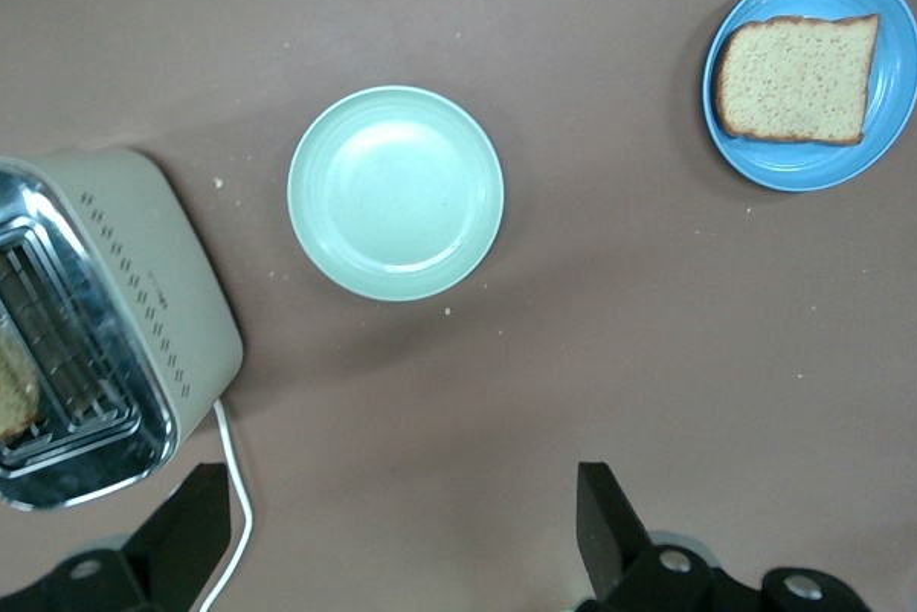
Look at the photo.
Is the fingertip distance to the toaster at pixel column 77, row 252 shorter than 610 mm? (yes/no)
Yes
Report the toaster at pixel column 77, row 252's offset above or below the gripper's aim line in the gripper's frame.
Up 42 mm
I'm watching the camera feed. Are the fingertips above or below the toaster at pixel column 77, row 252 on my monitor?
Below
